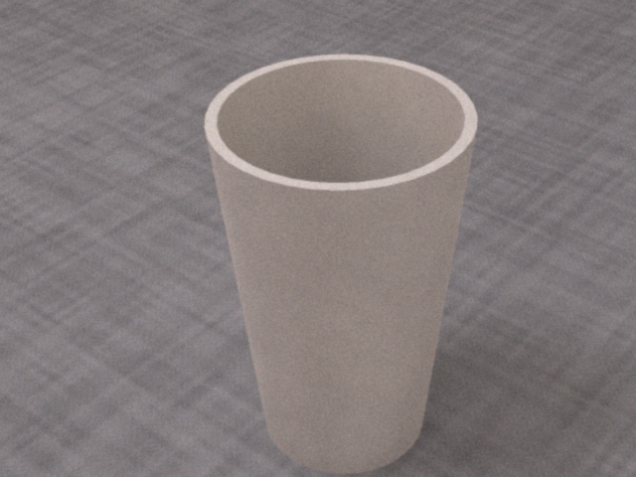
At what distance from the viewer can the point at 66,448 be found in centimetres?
32.8

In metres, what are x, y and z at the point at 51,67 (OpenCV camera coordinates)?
(-0.125, -0.080, 0.527)

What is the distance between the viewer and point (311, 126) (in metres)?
0.310

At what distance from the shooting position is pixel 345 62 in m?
0.302

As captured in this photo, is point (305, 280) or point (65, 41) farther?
point (65, 41)

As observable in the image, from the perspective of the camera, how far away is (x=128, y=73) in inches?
20.47

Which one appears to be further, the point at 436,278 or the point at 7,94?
the point at 7,94

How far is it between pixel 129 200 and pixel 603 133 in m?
0.196

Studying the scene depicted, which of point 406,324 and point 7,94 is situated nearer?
point 406,324

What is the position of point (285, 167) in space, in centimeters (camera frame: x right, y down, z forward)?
(-0.9, -2.0, 31.3)

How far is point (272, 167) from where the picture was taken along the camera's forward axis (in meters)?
0.310

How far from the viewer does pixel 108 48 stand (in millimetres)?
542

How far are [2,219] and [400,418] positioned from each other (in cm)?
19.1

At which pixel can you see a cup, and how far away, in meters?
(342,245), 0.261 meters

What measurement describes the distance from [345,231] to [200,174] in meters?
0.198

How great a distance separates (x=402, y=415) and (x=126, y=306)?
116 mm

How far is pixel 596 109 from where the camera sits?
483mm

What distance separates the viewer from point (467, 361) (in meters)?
0.355
